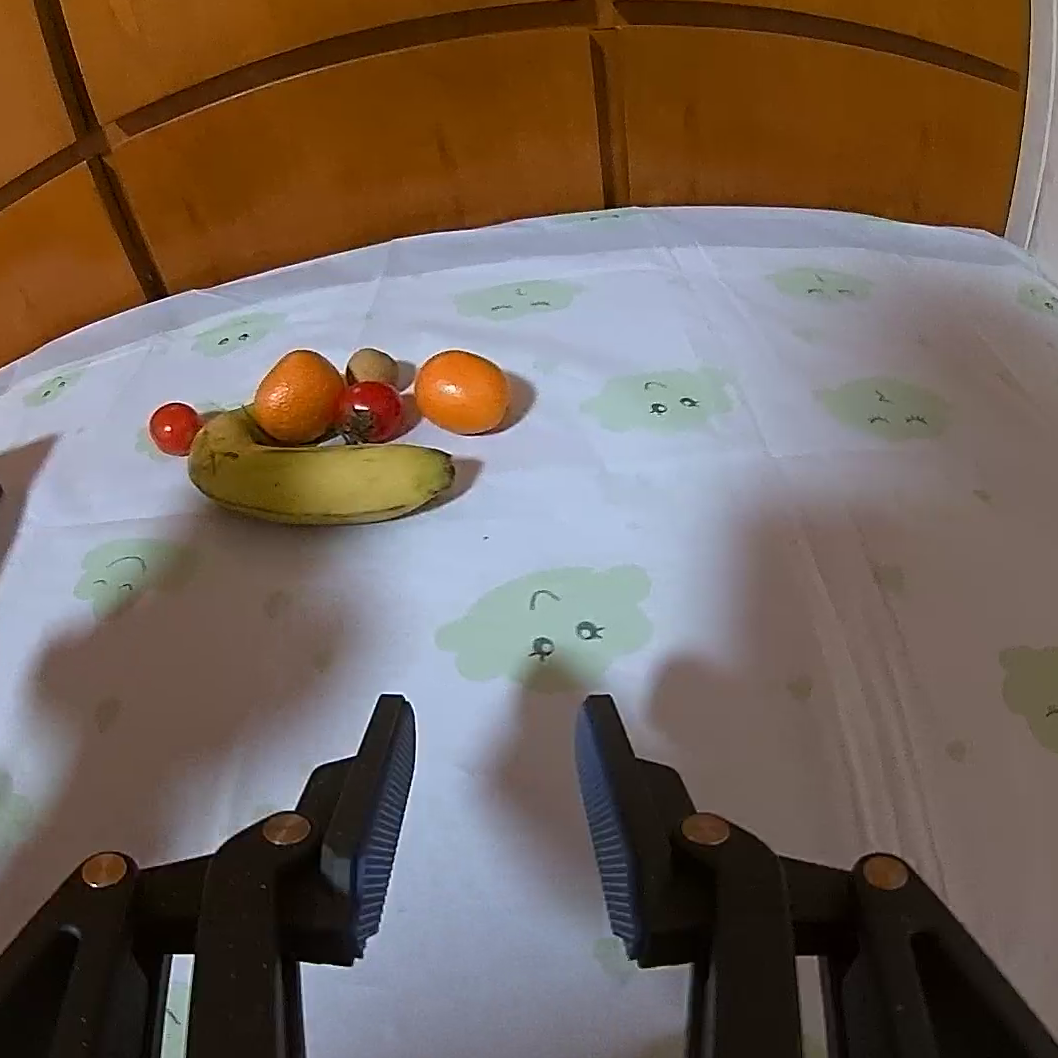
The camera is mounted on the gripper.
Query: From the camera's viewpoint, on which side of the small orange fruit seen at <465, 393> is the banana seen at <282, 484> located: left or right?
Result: left
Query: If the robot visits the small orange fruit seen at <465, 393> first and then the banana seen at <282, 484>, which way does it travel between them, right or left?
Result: left
